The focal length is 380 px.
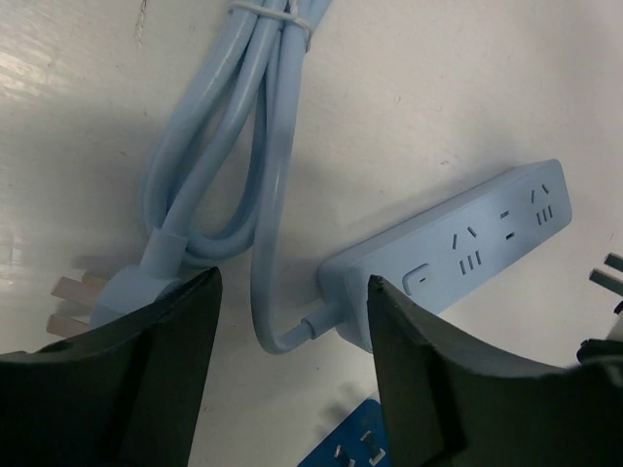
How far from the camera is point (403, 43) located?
0.18 m

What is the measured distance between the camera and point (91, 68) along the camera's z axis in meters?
0.12

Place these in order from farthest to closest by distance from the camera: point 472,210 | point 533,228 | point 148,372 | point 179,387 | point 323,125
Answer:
point 533,228, point 472,210, point 323,125, point 179,387, point 148,372

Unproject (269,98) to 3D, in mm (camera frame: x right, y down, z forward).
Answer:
(-14, -46, 127)

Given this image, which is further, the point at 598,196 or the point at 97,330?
the point at 598,196

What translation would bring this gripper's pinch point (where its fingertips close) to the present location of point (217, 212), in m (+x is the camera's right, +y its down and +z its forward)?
(-0.030, -0.027, 0.000)

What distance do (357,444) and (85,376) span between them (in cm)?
18.3

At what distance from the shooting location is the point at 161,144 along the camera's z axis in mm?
121

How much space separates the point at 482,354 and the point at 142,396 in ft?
0.23

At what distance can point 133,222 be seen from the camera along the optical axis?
0.438ft

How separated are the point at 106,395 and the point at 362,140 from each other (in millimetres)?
148

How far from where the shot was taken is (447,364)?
0.07 metres

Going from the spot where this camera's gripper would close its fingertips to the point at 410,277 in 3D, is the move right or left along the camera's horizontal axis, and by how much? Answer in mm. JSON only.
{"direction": "right", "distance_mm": 52}

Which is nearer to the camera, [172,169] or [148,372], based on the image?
[148,372]

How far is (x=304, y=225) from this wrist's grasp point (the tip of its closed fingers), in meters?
0.03

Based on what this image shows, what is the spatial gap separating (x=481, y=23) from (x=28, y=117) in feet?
0.71

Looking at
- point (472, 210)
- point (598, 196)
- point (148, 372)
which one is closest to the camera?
point (148, 372)

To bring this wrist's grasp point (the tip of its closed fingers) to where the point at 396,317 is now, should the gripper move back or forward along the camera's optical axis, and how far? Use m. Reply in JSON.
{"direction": "back", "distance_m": 0.047}

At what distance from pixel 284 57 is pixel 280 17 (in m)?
0.01

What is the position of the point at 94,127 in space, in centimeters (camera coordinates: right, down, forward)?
(-6.9, -3.5, 12.1)

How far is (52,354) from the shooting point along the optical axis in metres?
0.07

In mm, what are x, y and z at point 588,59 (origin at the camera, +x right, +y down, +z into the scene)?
(202, -128, 273)

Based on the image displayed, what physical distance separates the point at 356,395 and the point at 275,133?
0.16 metres

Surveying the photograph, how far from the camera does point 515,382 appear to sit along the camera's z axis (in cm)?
4.4

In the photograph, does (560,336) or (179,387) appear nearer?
(179,387)

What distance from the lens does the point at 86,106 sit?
11.8 centimetres

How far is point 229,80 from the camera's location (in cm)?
12.2
